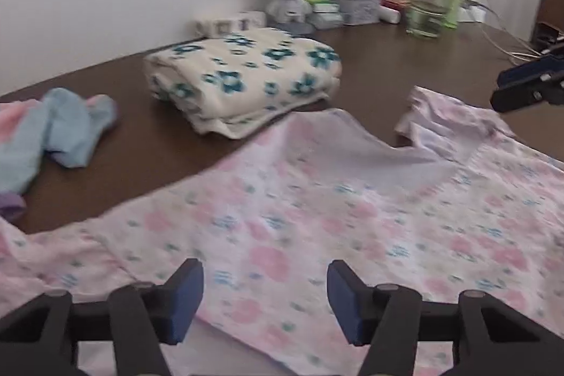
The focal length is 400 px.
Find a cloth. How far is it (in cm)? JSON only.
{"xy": [232, 83], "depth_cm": 34.3}
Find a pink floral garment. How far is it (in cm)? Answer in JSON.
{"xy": [466, 208], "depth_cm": 28.2}
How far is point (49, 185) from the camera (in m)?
0.29
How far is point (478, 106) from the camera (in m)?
0.44
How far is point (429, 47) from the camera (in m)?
0.62
